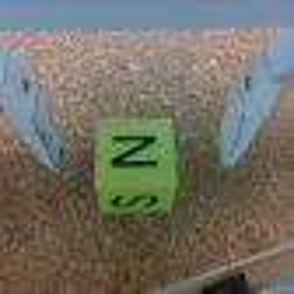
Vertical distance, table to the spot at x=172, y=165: 3.5 centimetres
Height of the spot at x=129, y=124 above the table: 3.5 centimetres
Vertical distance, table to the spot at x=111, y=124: 3.5 centimetres
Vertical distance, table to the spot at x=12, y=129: 0.0 centimetres
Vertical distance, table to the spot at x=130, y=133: 3.5 centimetres
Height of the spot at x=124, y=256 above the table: 0.0 centimetres
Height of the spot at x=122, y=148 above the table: 3.5 centimetres
